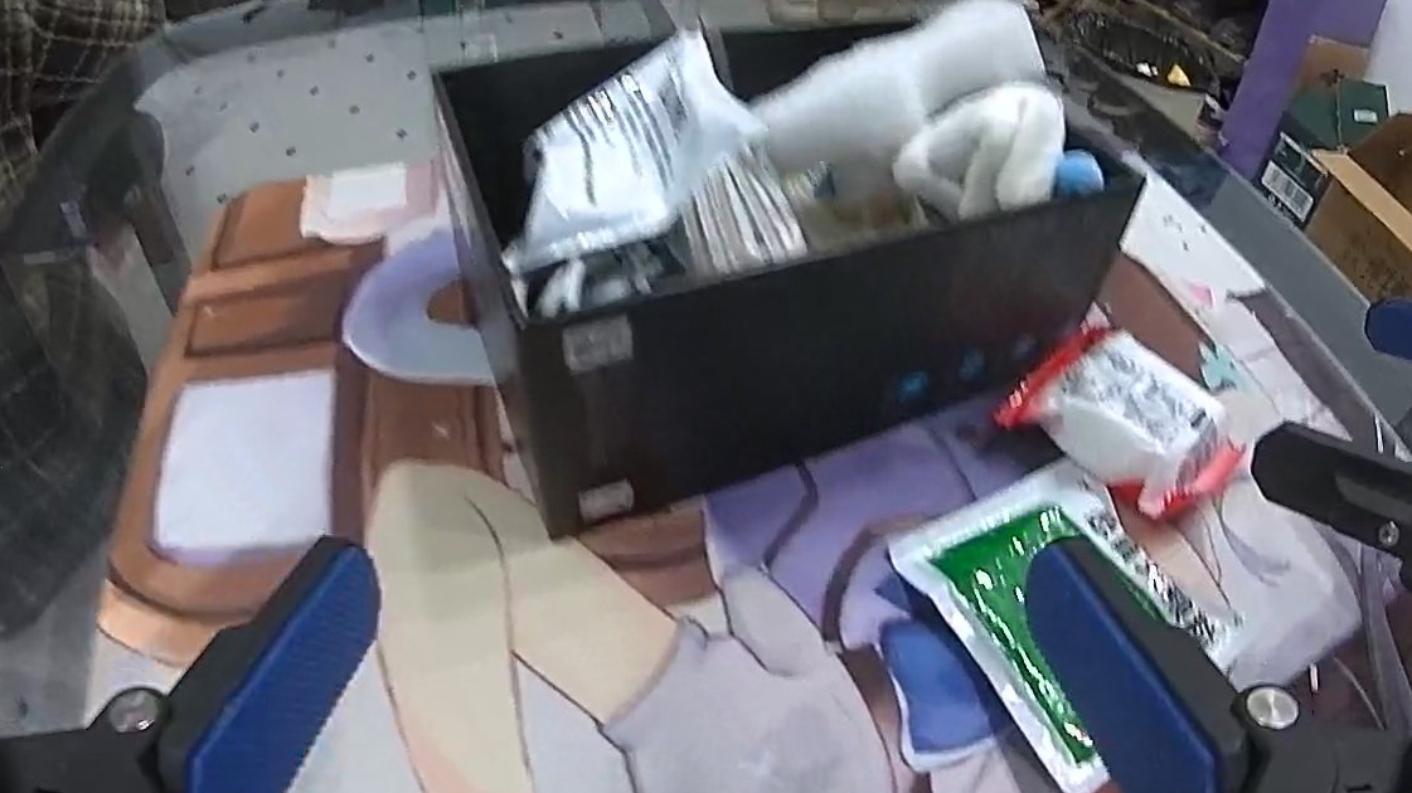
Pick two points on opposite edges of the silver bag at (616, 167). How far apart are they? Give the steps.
Actual size ≈ 6.1 cm
Endpoints: (521, 230), (732, 93)
Size in pixels = √((732 − 521)² + (230 − 93)²) = 252 px
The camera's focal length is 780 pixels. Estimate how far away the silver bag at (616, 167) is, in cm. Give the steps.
Depth = focal length × actual size / size in pixels = 780 × 6.1 / 252 = 18.9 cm
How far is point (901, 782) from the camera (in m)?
0.14
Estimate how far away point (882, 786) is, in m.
0.14
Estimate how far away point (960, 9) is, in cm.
22.3
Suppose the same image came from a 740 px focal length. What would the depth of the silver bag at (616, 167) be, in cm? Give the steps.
Depth = focal length × actual size / size in pixels = 740 × 6.1 / 252 = 17.9 cm
